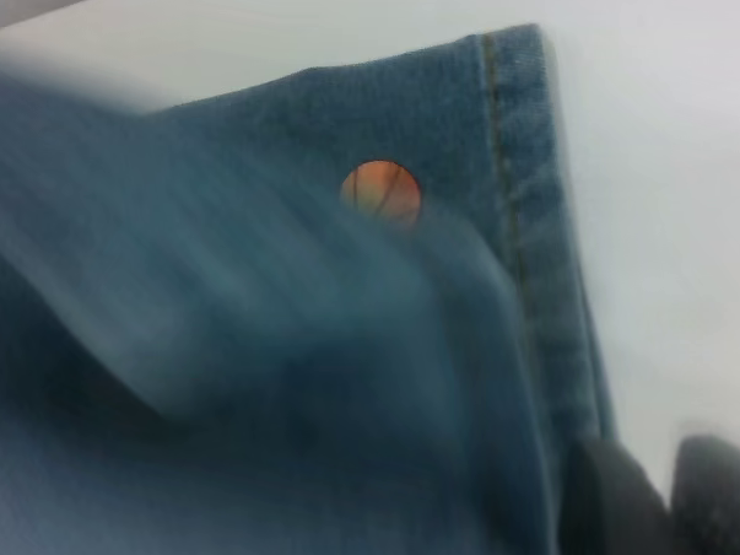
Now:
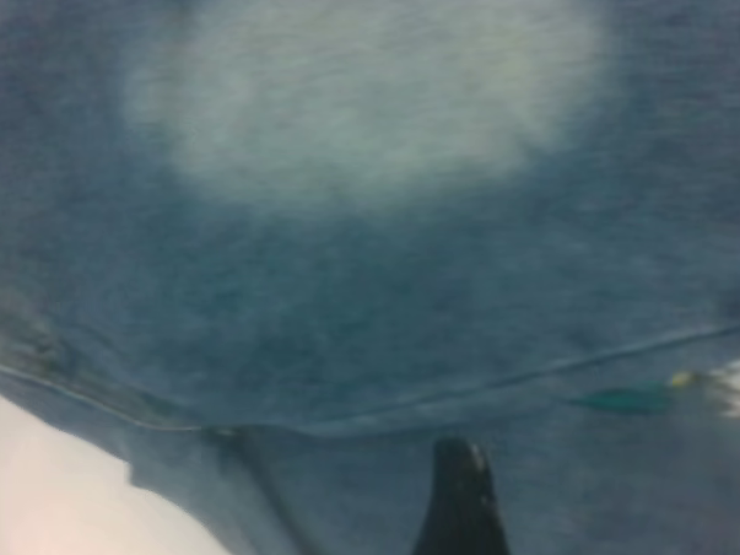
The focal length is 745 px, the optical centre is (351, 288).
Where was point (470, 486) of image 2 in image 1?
on the gripper
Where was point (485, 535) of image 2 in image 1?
on the gripper
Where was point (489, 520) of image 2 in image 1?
on the gripper
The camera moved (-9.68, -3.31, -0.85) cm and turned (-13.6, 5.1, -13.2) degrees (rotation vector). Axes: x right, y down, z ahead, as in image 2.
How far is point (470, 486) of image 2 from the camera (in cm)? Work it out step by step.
Match in image 1: it moves with the camera, so can't triangulate
Depth ~ 10.8 cm
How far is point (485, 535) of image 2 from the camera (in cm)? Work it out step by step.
Match in image 1: it moves with the camera, so can't triangulate
Depth ~ 9.4 cm
